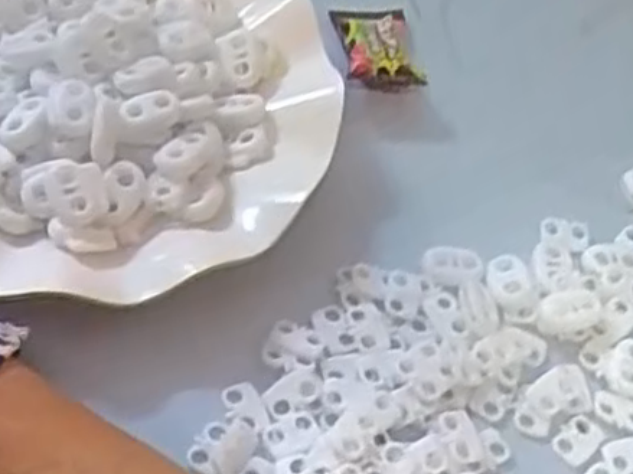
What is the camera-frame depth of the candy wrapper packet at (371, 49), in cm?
37.6
